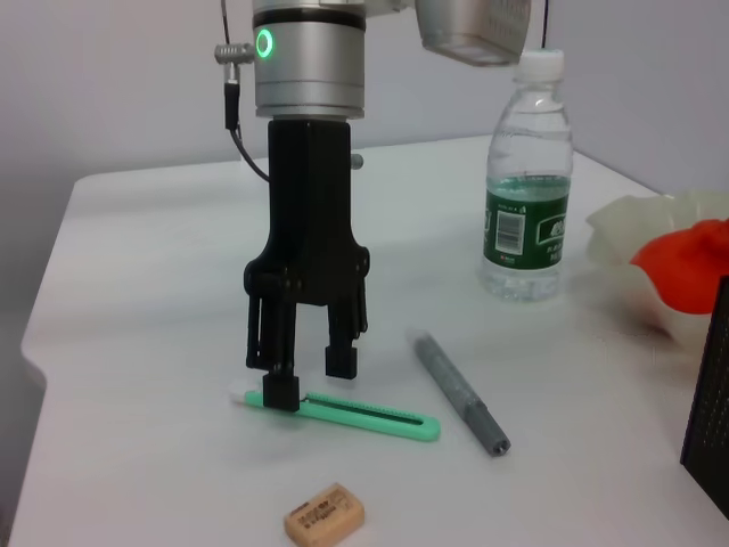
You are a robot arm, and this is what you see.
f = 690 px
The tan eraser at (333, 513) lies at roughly 32.6 centimetres from the camera.
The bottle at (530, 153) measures 5.7 centimetres across.
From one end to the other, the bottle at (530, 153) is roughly 18.0 centimetres.
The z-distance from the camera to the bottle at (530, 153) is 48.4 centimetres.
